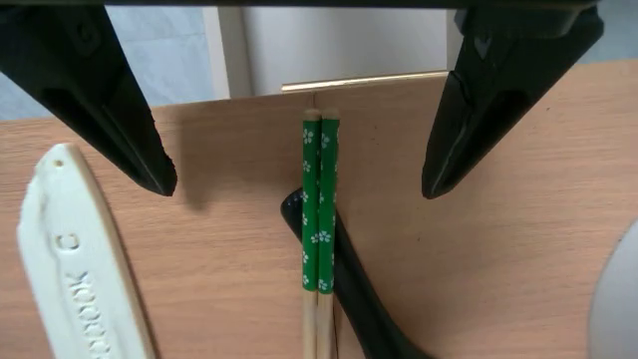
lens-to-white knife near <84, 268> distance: 15.7 cm
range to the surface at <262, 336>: 17.0 cm
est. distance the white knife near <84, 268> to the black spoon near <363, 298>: 13.6 cm
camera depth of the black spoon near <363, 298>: 15.6 cm
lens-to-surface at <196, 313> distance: 16.3 cm
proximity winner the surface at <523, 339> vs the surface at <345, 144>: the surface at <345, 144>
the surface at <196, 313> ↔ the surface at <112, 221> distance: 6.1 cm
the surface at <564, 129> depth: 14.1 cm
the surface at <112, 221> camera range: 15.6 cm
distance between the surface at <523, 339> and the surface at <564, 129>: 11.0 cm
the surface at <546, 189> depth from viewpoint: 14.8 cm
